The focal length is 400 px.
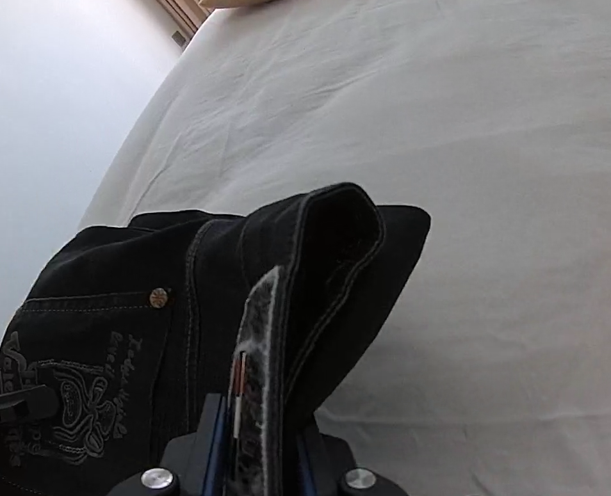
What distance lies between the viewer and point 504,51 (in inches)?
12.00

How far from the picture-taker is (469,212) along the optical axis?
22.6 cm

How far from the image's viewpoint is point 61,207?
3.768 ft

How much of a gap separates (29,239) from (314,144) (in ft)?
3.578

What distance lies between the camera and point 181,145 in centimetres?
43.5

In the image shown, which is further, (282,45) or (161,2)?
(161,2)

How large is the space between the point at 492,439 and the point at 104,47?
1872 millimetres

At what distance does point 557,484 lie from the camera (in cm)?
11.4

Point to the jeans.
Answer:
(139, 345)

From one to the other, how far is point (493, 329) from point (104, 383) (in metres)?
0.205

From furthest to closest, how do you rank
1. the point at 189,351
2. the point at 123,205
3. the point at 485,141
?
the point at 123,205 → the point at 485,141 → the point at 189,351

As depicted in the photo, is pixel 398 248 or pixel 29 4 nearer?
pixel 398 248

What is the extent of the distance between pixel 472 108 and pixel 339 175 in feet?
0.399

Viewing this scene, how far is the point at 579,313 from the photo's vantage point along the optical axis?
6.26 inches

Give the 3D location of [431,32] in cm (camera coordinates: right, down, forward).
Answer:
(14.3, -23.7, 37.0)

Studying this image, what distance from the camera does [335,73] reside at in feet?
1.279

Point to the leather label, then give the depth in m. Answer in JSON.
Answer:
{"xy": [253, 371], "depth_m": 0.098}

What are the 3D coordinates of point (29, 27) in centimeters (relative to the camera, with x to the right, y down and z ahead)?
(-99.0, -89.7, 105.6)

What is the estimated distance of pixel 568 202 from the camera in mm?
199
